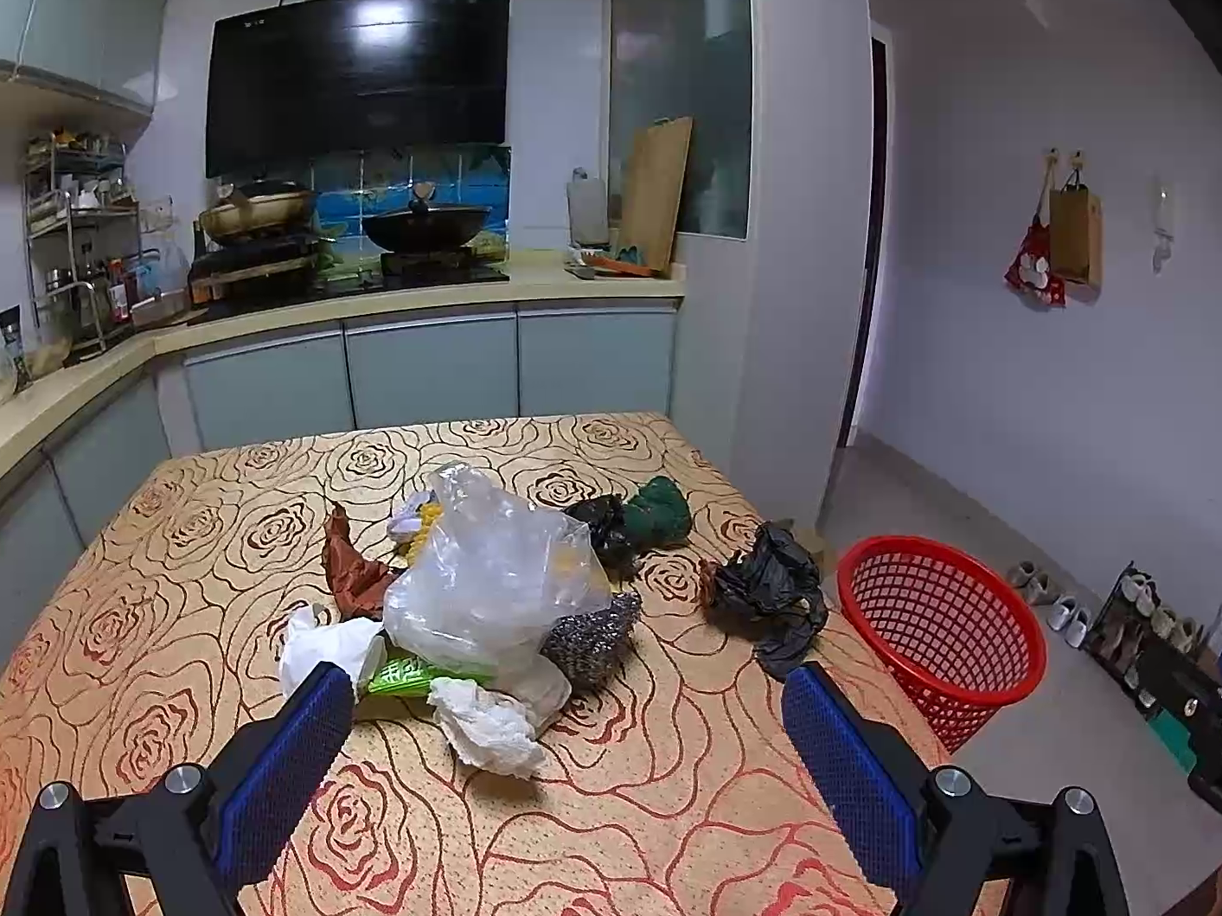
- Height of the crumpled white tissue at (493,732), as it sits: 5.6 cm
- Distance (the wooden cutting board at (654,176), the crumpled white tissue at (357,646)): 127.0 cm
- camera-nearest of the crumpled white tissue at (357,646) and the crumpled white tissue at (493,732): the crumpled white tissue at (493,732)
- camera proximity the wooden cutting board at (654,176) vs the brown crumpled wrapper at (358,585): the brown crumpled wrapper
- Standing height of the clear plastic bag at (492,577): 13.3 cm
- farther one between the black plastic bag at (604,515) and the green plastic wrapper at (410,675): the black plastic bag
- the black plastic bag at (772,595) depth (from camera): 30.3 cm
